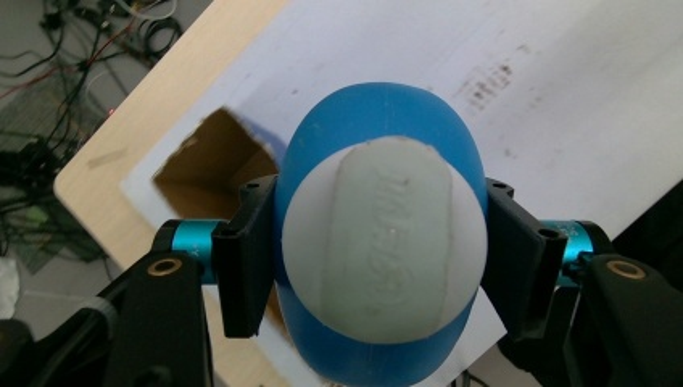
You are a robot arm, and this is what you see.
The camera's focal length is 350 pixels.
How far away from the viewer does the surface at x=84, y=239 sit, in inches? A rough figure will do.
46 in

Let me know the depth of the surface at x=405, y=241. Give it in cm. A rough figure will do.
7 cm

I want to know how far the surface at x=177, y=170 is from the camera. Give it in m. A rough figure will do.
0.33 m

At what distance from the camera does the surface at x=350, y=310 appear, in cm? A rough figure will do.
7 cm

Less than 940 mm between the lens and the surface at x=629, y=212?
Yes

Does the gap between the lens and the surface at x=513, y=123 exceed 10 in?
Yes

